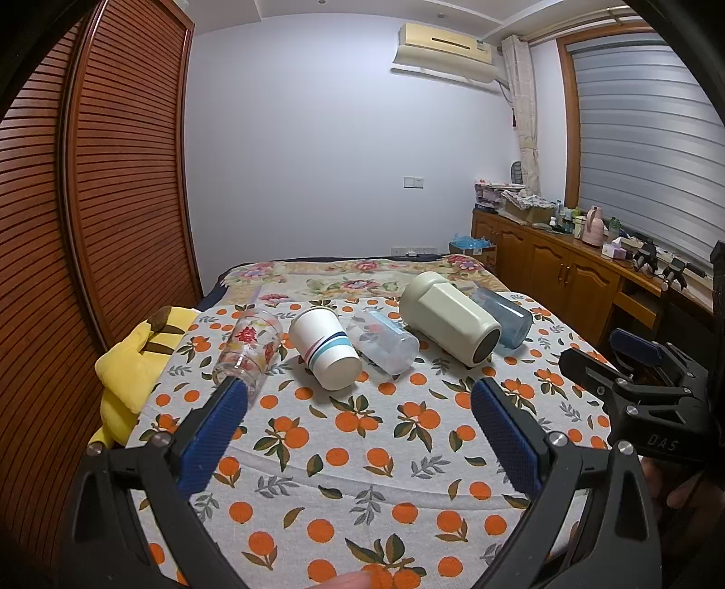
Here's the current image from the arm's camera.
Query: What's the z-distance of the surface at (326, 117) from the camera? [mm] Roughly is fine. Just the number.
Result: 1811
Query: The surface at (209, 165) closer than the surface at (229, 292)? Answer yes or no.
Result: no
Query: In this picture, how far from the camera is the surface at (259, 391)? [mm] Roughly is fine. Just the number.
Result: 298
Query: What's the range from the camera to the surface at (360, 388)? [mm] Roughly is fine. Just the number.
Result: 315
Query: How far away does the surface at (292, 444) sit from the point where this was shot? [mm] Roughly is fine. Just the number.
Result: 237
Query: I want to know how far the surface at (532, 275) is from the camera. [mm] Roughly is fine. Just the number.
Result: 1624
Query: What's the spatial distance between the surface at (259, 391) and the surface at (209, 165)? [mm] Roughly is fine. Just the number.
Result: 2204
